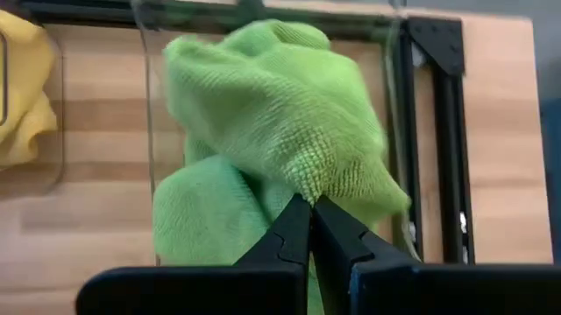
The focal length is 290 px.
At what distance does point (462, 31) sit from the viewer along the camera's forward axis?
11.65 inches

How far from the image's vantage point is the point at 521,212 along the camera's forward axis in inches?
12.00

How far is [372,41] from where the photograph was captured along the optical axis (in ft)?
0.990

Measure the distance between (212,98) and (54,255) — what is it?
0.769 feet

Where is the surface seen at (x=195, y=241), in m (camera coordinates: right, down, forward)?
(-0.040, 0.036, 0.125)

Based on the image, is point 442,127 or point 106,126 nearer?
point 106,126

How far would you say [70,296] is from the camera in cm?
24.0

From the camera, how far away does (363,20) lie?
0.942 ft

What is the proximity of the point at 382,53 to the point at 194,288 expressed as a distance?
31.9cm

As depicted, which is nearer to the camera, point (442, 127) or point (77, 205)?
point (77, 205)

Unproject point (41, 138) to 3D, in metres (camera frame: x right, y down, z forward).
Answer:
(-0.212, -0.018, 0.245)

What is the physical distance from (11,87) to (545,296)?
10.92 inches

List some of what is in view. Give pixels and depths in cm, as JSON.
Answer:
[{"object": "green towel", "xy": [290, 131], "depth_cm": 10.4}]

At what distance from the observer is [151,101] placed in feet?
0.862

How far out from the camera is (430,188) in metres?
0.295

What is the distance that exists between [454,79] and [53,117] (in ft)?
1.239

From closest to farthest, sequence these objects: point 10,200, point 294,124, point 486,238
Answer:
1. point 294,124
2. point 10,200
3. point 486,238

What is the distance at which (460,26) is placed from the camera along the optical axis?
0.296 m
